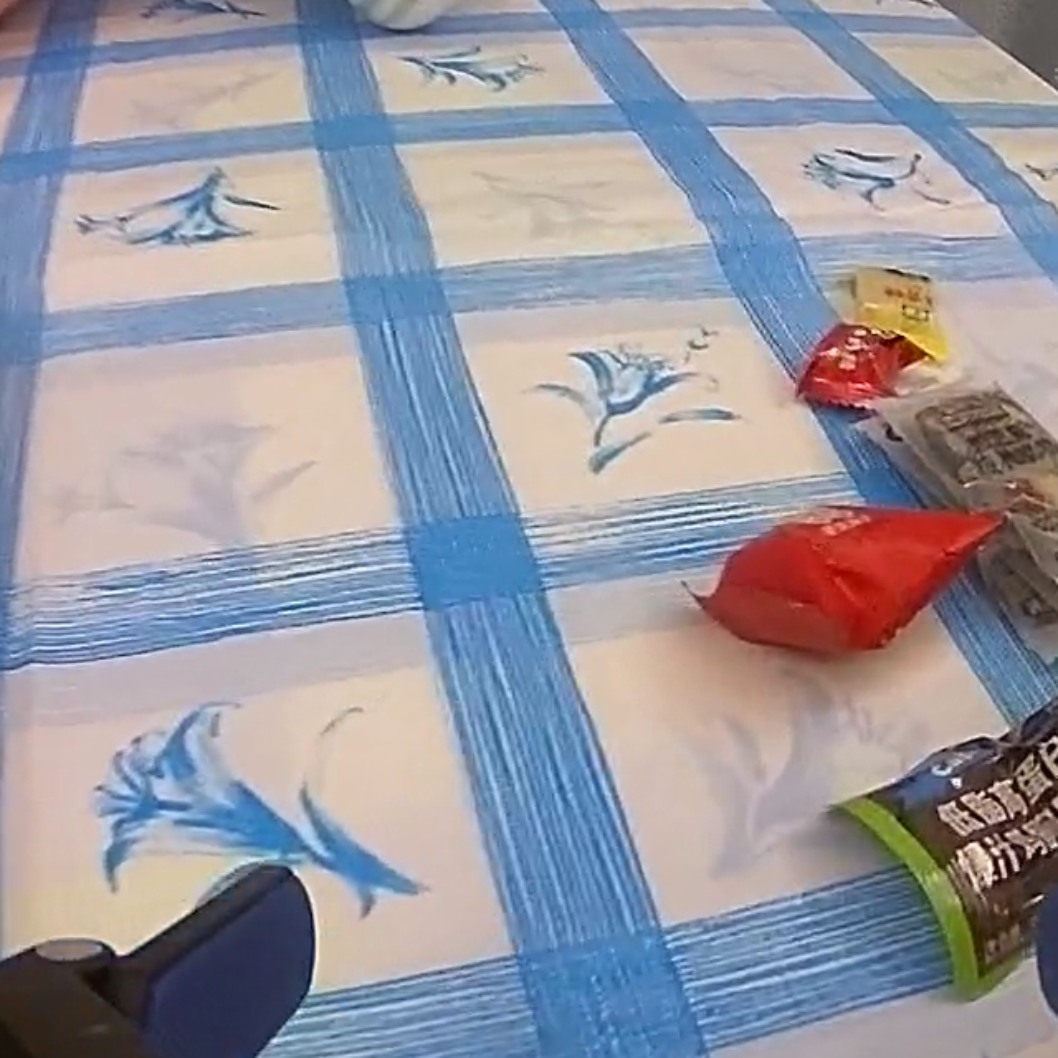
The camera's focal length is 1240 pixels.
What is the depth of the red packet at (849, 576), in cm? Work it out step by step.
Real size ≈ 3.1 cm
Edges: (849, 509), (849, 653)
Size in pixels = 653 − 509 = 144 px
Distance from the camera = focal length × real size ÷ size in pixels = 1240 × 3.1 ÷ 144 = 26.7 cm
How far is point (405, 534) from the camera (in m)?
0.28
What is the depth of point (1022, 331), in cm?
38.2
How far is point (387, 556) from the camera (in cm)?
27.6
